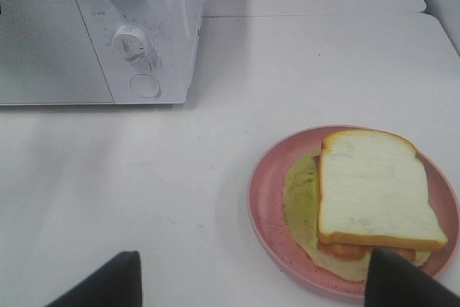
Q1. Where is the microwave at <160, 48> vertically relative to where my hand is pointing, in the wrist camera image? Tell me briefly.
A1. Approximately 4.5 centimetres up.

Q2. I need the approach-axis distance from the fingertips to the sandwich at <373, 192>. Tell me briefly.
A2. About 24.5 centimetres, forward only.

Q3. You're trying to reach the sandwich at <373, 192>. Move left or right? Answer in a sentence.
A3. Pretty sure it's right.

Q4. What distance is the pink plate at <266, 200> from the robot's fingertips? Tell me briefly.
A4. 31.1 centimetres.

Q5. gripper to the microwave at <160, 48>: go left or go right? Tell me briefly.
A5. From what I can see, left.

